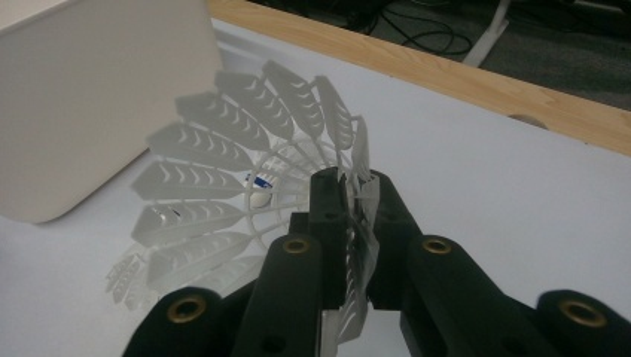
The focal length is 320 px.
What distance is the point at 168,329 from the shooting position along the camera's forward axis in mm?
53

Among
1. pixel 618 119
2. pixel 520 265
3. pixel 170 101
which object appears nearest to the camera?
pixel 520 265

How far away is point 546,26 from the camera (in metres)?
1.554

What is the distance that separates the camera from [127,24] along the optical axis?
24.2 cm

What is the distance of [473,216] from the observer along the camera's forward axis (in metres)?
0.262

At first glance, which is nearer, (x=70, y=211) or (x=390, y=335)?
(x=390, y=335)

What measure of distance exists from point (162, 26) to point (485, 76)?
366 mm

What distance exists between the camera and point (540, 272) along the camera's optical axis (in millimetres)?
232

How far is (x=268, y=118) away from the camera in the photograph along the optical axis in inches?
5.90

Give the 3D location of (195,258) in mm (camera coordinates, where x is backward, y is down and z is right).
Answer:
(-145, 36, -54)

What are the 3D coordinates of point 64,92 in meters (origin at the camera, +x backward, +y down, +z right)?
(-0.228, -0.060, -0.178)

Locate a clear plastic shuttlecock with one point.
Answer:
(223, 185)

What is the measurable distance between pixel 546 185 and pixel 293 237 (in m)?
0.287

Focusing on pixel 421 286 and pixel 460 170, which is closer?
pixel 421 286

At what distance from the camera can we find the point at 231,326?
63 mm

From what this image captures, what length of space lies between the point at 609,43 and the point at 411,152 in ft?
5.808

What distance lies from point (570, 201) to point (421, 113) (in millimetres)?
150

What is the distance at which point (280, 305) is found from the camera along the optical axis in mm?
55
